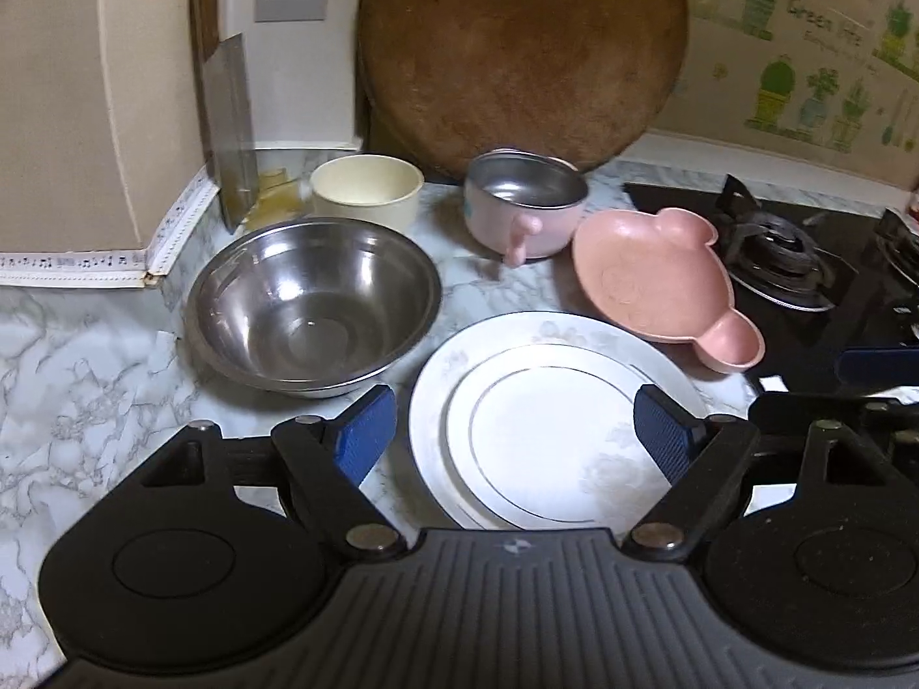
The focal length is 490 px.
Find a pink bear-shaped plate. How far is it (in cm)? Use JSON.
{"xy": [652, 273], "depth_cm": 49.7}
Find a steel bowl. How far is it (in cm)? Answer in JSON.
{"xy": [305, 308], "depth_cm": 38.1}
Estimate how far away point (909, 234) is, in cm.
67.2
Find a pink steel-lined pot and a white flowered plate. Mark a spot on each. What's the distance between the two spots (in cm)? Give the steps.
Pink steel-lined pot: pixel (540, 214), depth ≈ 43.5 cm
White flowered plate: pixel (522, 434), depth ≈ 30.8 cm
Gap in the image plane ≈ 16.0 cm
Depth gap = 43.5 - 30.8 = 12.7 cm
Total distance = sqrt(gap in the image plane^2 + depth gap^2) = sqrt(16.0^2 + 12.7^2) = 20.4 cm
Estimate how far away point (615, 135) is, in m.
0.589
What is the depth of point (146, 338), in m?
0.315
